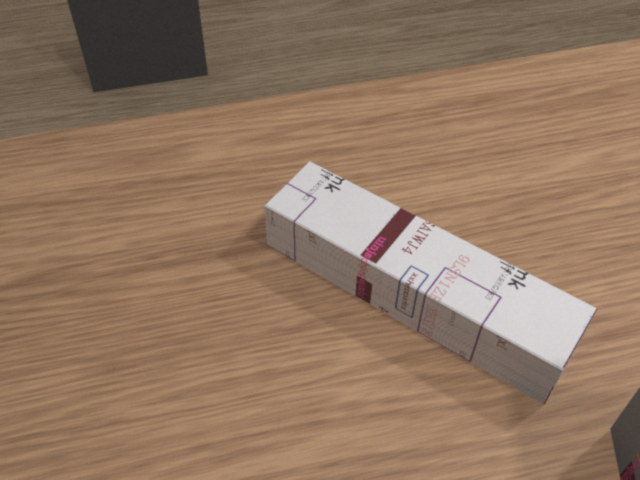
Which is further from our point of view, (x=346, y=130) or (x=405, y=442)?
(x=346, y=130)

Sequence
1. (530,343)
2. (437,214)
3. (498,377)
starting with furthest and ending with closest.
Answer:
1. (437,214)
2. (498,377)
3. (530,343)

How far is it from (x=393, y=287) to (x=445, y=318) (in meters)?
0.03

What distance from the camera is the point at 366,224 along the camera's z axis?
44.8cm

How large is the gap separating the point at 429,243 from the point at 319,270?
73 millimetres

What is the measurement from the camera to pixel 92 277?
47.0cm

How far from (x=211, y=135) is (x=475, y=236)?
0.672 ft

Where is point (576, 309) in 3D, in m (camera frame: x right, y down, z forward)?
(0.140, 0.038, 0.411)

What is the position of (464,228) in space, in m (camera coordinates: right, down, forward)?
(0.096, -0.008, 0.498)

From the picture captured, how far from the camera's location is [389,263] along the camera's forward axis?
0.43 meters

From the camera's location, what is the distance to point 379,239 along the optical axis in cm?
44.0

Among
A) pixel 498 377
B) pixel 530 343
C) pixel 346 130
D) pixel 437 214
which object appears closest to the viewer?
pixel 530 343

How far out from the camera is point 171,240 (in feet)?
1.61

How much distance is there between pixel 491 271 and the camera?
1.399ft

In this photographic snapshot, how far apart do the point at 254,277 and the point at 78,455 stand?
0.14 meters

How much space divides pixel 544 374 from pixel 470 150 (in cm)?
20.0

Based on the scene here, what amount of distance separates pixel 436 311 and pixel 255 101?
242mm

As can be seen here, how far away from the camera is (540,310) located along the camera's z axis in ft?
1.35

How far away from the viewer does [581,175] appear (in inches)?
20.88

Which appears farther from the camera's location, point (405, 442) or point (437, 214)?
point (437, 214)

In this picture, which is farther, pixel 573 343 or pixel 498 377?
pixel 498 377

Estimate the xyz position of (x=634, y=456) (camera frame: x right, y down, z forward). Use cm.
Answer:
(15.6, 10.7, 37.3)

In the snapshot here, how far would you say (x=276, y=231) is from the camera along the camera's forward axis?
0.47m
